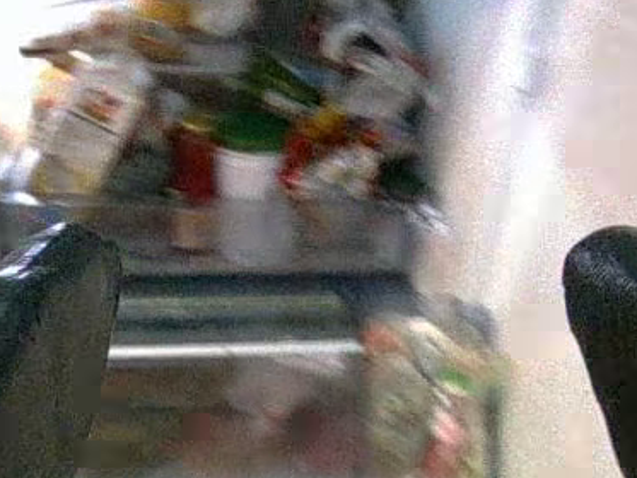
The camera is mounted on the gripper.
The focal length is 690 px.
What's the depth of the point at column 243, row 161 in this frame (inches)? Number only.
Answer: 29.1
Does this frame include the open fridge?
Answer: Yes
How long would a straight line from the point at column 395, row 340 to the point at column 429, row 412 be (inches)? Number only.
Answer: 2.7
